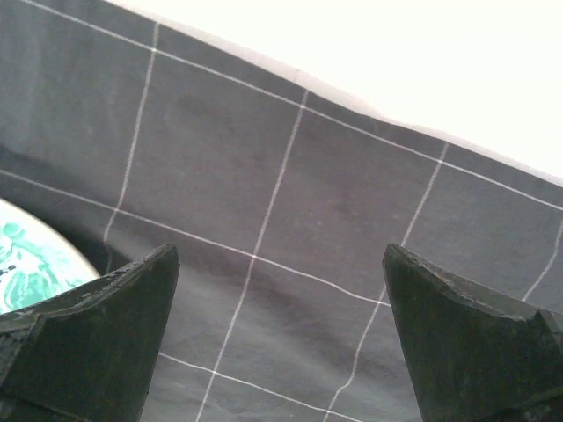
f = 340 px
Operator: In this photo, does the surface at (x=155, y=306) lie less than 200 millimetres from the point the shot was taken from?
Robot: Yes.
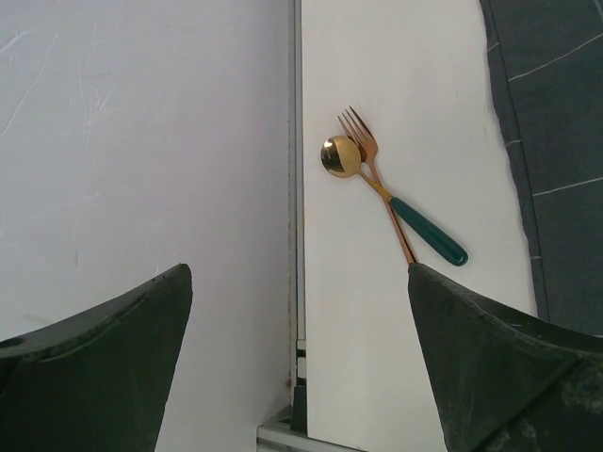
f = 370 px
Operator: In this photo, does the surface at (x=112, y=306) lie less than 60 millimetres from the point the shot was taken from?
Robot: No.
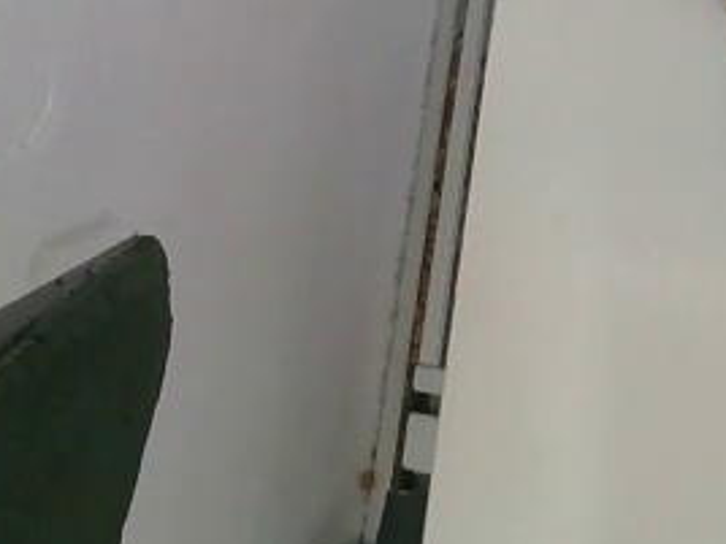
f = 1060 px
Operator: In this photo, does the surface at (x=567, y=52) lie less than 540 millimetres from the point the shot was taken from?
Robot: Yes.
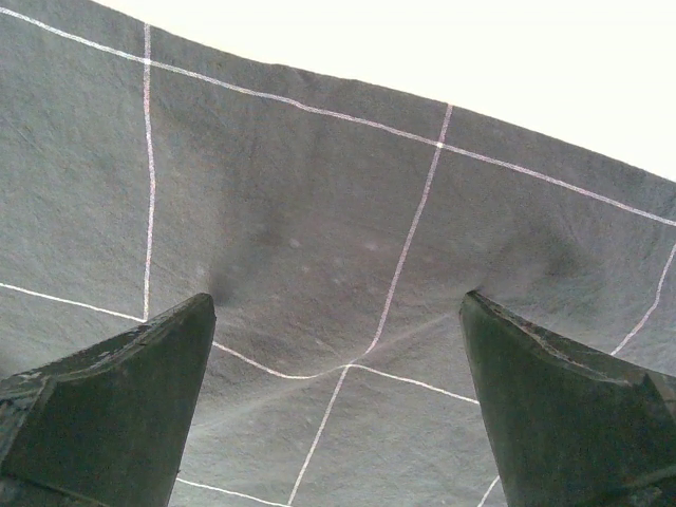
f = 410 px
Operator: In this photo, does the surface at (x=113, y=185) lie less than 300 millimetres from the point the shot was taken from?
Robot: Yes.
